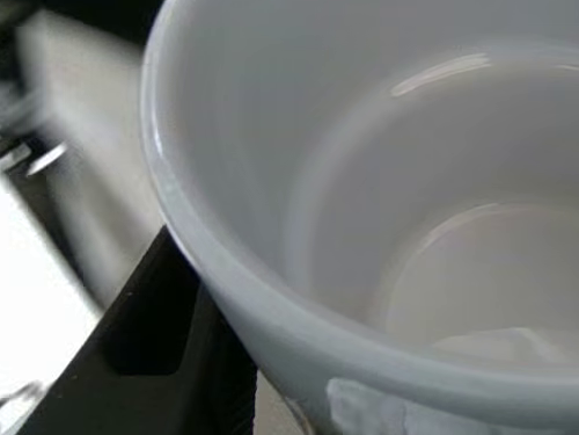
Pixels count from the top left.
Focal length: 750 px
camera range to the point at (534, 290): 12 centimetres
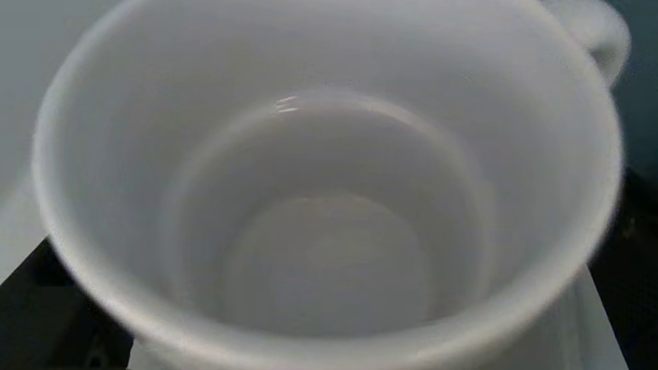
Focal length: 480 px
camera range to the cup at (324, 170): 13 centimetres
